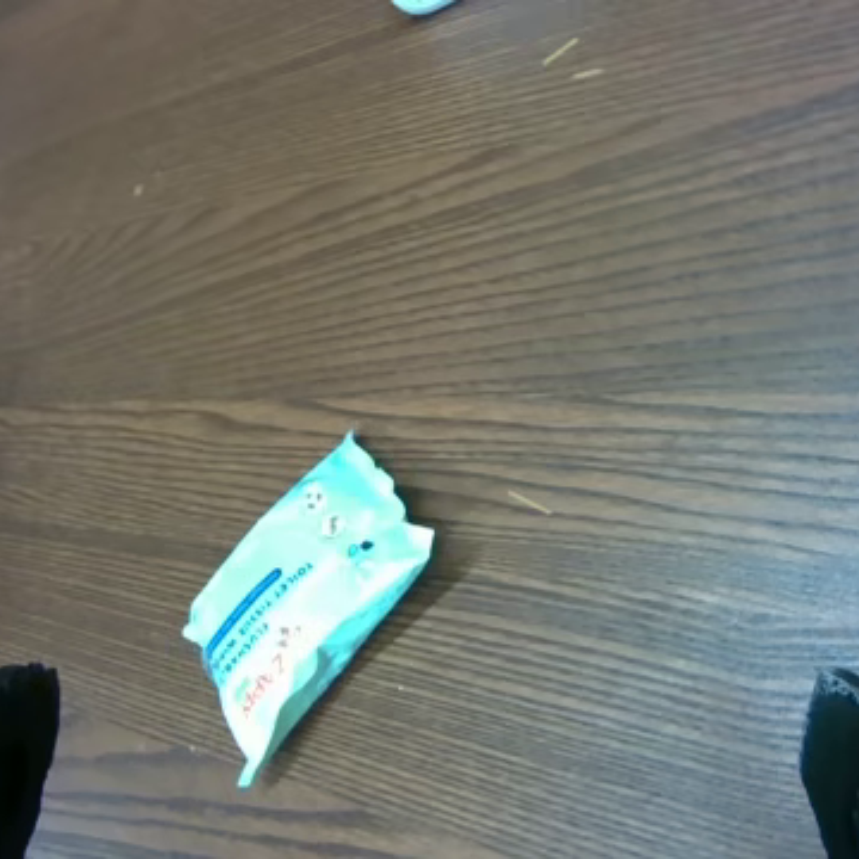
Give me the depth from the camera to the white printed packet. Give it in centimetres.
Depth: 30.0 centimetres.
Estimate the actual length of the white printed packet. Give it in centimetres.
Estimated 10.9 centimetres.
